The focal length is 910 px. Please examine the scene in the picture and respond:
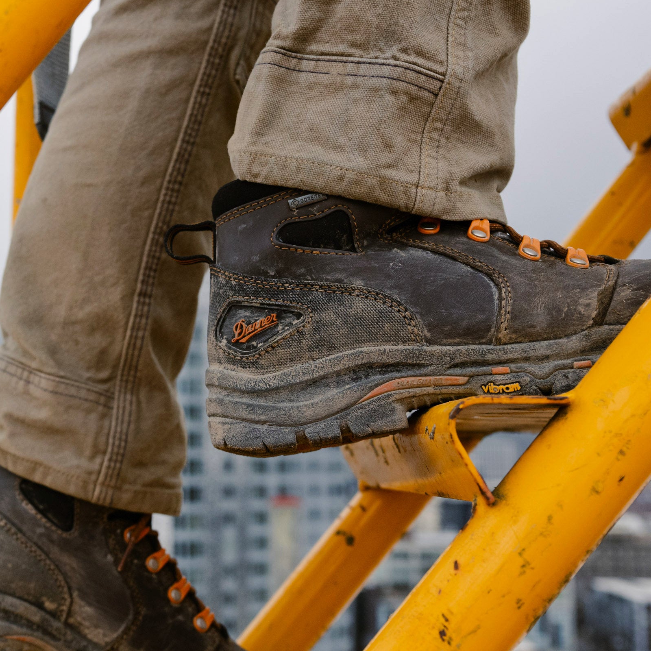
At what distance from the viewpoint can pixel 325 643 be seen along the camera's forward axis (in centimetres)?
959

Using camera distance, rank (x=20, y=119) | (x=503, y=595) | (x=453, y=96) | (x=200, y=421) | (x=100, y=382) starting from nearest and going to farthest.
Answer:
(x=503, y=595) < (x=453, y=96) < (x=100, y=382) < (x=20, y=119) < (x=200, y=421)

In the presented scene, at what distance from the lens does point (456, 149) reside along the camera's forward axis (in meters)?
0.56

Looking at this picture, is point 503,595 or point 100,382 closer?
point 503,595

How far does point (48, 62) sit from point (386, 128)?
1.65ft

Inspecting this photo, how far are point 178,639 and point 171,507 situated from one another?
11 cm

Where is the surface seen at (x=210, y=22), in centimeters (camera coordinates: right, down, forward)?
(-9, -24, 72)

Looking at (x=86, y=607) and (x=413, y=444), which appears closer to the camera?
(x=413, y=444)

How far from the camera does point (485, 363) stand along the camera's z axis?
59 cm

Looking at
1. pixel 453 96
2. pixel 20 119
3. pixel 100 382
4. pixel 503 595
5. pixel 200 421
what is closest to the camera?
pixel 503 595

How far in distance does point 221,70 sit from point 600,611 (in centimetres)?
1599

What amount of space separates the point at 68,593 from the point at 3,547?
0.21 ft

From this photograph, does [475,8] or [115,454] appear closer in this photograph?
[475,8]

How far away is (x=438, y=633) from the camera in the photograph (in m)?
0.46

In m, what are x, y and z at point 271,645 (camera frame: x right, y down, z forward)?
(-0.05, 0.32, 0.91)

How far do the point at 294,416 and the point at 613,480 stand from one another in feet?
0.65

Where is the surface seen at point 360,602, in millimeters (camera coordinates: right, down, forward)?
(358, 2798, 9313)

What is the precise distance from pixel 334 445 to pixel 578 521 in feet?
0.51

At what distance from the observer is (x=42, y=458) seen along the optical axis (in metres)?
0.70

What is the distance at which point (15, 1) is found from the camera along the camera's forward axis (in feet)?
1.55

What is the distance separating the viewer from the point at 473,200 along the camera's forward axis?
23.0 inches

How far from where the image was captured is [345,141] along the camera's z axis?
0.54m

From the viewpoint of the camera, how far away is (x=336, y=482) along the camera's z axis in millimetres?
5659
